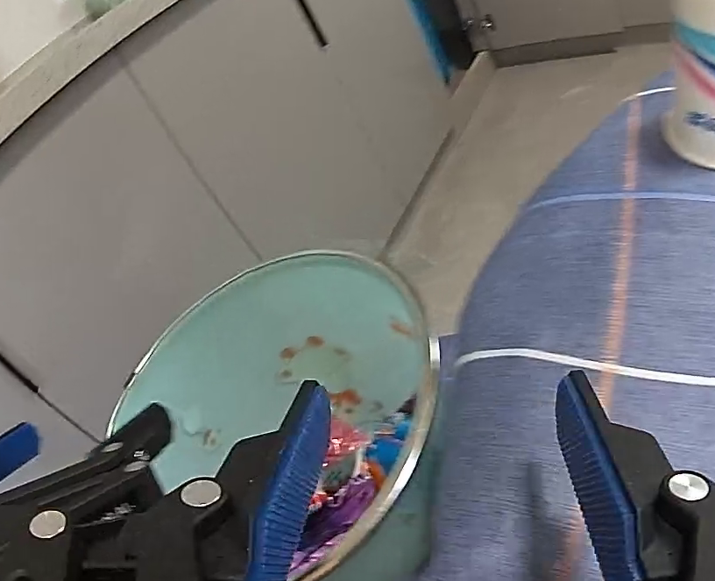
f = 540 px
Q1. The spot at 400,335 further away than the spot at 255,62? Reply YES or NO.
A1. NO

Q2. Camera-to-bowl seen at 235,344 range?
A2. Approx. 377 millimetres

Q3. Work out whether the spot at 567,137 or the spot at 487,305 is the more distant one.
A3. The spot at 567,137

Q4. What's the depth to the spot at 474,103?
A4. Approx. 1558 millimetres

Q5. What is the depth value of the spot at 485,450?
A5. Approx. 163 millimetres

